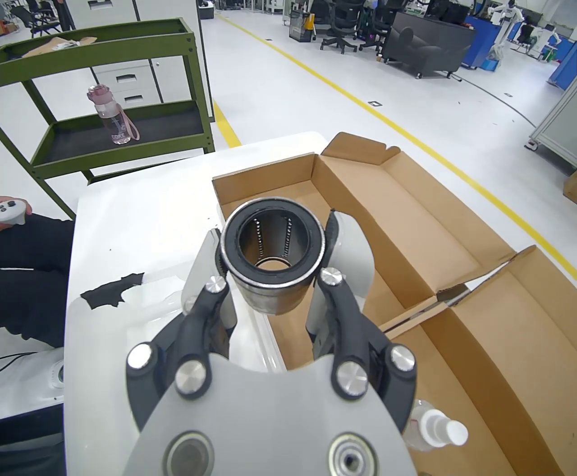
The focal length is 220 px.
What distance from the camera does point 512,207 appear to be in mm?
1229

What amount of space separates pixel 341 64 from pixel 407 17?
0.90 meters

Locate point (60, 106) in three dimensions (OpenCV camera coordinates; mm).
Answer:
(-2033, -1123, 1843)

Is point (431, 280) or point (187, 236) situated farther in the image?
point (187, 236)

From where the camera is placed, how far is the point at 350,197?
36.2 centimetres

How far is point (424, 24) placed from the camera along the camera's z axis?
2.19 meters

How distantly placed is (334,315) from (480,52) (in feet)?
14.98

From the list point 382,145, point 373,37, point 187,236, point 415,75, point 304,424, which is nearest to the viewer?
point 304,424

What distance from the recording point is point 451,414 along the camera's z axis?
0.23 meters

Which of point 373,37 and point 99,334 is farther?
point 373,37

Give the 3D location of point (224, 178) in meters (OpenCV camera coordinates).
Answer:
(-0.100, -0.088, 0.383)

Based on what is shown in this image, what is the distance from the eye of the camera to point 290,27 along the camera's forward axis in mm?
3409

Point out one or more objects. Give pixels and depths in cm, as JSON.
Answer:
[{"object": "spray bottle", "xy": [432, 432], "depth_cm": 13.9}]

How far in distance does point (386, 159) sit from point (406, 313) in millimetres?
388

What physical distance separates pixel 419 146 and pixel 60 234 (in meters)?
2.02

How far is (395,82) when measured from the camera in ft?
7.73

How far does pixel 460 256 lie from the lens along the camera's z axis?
35.4 cm

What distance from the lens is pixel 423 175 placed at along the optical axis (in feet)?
1.50
